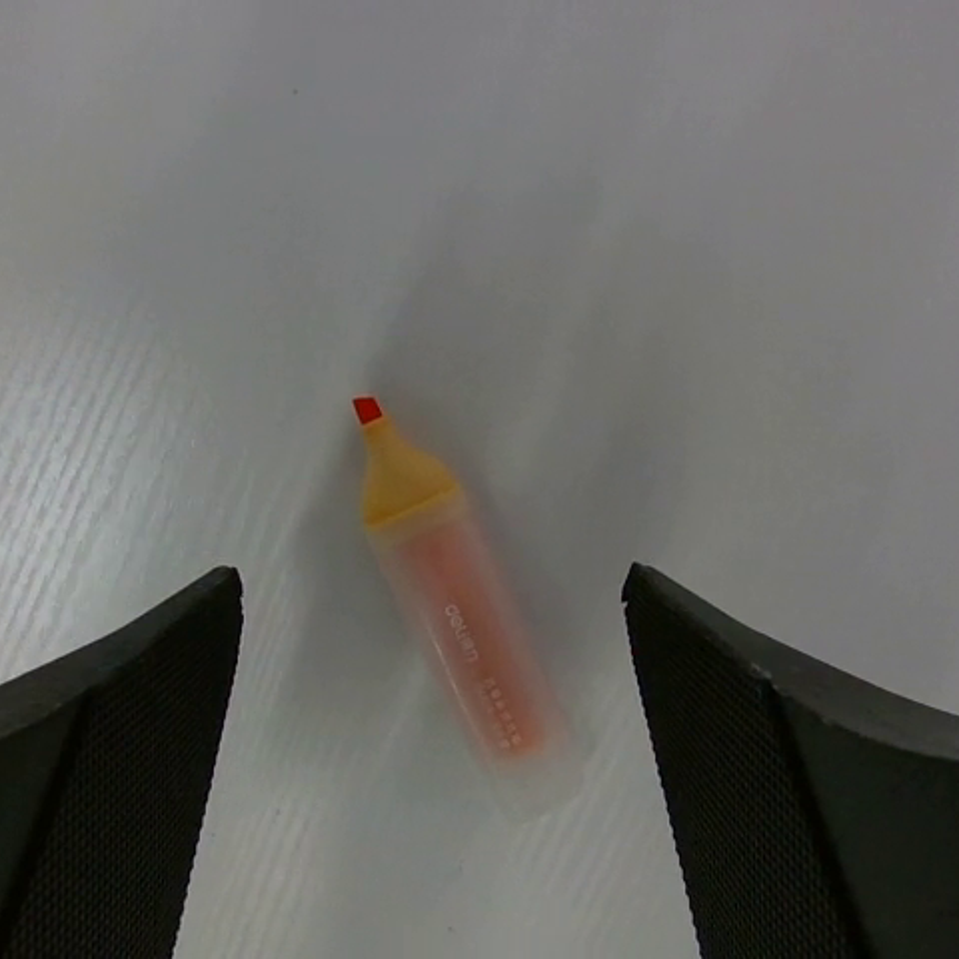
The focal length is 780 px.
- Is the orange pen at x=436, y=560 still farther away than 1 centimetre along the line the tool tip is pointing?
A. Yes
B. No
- A
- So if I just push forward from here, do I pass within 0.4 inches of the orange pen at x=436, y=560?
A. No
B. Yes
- A
